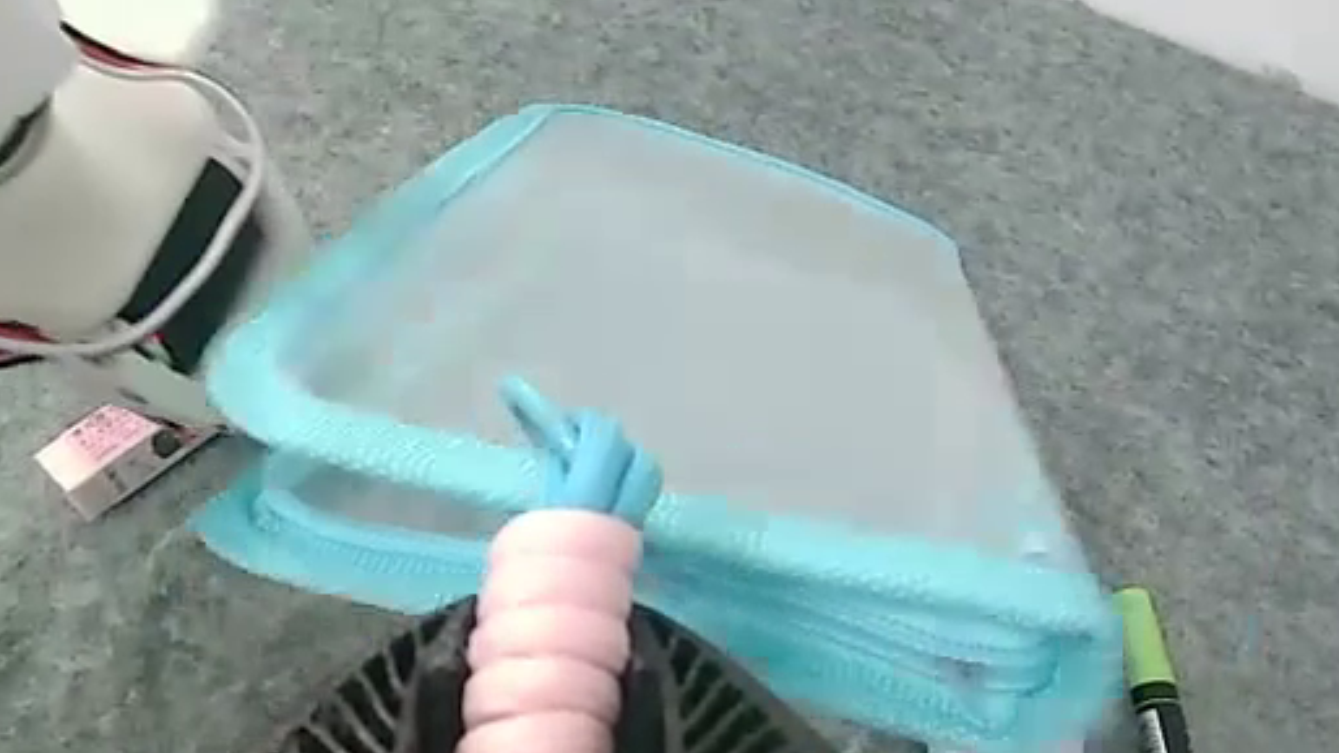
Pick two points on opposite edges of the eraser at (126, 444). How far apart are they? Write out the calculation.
Physical span ≈ 2.3 cm
Edge pixels: (101, 407), (151, 480)
Apparent span = √((151 − 101)² + (480 − 407)²) = 88 px
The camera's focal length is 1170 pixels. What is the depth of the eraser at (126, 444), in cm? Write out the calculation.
Distance = focal length × physical span / apparent span = 1170 × 2.3 / 88 = 30.6 cm
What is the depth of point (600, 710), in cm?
12.1
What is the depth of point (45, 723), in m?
0.27
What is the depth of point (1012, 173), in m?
0.37
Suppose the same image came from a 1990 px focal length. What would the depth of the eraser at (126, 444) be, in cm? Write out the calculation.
Distance = focal length × physical span / apparent span = 1990 × 2.3 / 88 = 52.0 cm
